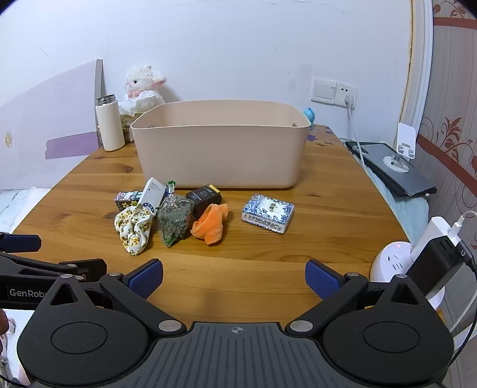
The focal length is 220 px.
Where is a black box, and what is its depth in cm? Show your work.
Position in the image: (204, 195)
Opposite edges: (194, 204), (221, 195)
Apparent size = √((221 − 194)² + (204 − 195)²) = 28 px
True size ≈ 4.3 cm
Distance from the camera = focal length × true size ÷ apparent size = 220 × 4.3 ÷ 28 = 33.8 cm
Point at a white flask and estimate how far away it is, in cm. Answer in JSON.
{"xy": [109, 124], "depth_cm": 50.2}
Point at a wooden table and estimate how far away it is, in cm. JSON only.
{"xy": [328, 233], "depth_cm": 31.0}
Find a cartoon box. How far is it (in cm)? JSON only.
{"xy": [127, 200], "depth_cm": 32.8}
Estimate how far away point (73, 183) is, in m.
0.422
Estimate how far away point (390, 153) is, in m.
0.669
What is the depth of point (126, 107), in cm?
57.1
